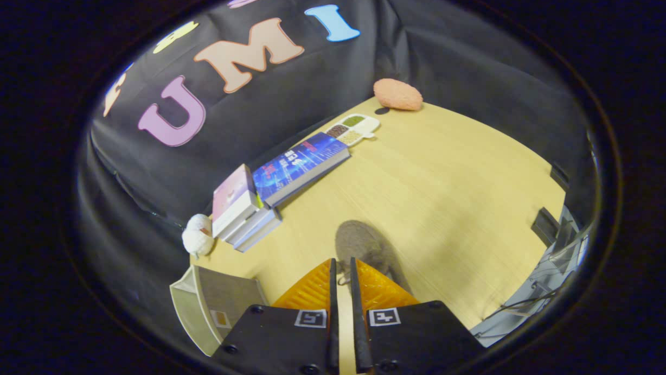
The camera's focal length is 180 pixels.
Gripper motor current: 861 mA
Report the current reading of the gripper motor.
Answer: 861 mA
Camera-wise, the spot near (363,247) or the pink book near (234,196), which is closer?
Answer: The spot near (363,247).
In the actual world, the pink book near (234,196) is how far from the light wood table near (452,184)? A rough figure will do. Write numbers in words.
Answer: Fifty-seven centimetres.
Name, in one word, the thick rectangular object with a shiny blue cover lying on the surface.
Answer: Book
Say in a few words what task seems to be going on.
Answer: Picking up a dark grey-brown object
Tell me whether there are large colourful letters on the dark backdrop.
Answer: Yes, there are large colourful letters on the dark backdrop.
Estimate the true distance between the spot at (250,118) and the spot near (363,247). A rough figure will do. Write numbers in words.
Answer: Seventy-four centimetres.
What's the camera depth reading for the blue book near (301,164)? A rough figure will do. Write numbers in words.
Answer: Fifty centimetres.
